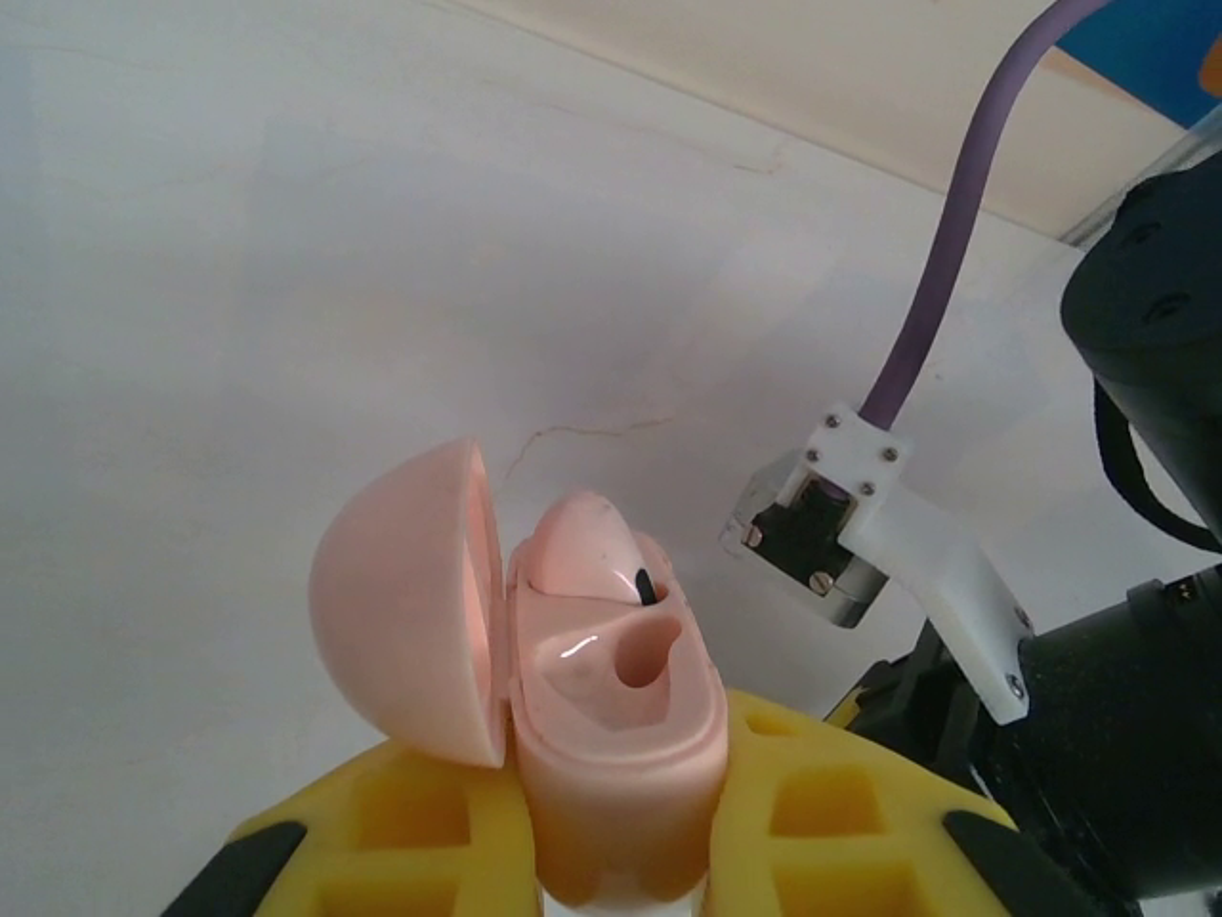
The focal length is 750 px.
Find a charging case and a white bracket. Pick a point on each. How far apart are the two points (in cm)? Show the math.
Charging case: at (615, 734), depth ≈ 6.6 cm
White bracket: at (898, 545), depth ≈ 16.5 cm
Offset across the image ≈ 6.3 cm
Depth offset = 16.5 - 6.6 = 9.9 cm
Distance = √(offset across the image² + depth offset²) = √(6.3² + 9.9²) = 11.7 cm
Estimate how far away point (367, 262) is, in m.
0.285
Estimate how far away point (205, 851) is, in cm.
16.7
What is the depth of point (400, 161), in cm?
32.7
